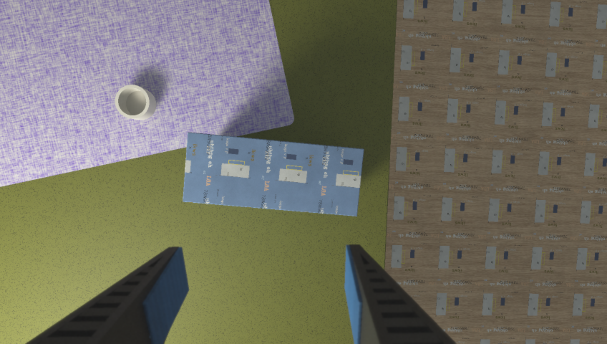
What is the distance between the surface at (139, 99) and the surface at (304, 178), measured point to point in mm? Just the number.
323
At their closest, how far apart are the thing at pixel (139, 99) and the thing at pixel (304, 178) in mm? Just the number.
107
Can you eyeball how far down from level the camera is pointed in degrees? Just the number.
85
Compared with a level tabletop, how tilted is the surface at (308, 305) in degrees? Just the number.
0
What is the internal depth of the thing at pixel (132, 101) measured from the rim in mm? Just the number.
24
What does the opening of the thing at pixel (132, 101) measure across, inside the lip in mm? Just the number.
42
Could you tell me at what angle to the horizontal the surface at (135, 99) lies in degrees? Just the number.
0
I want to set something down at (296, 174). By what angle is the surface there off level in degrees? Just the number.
0
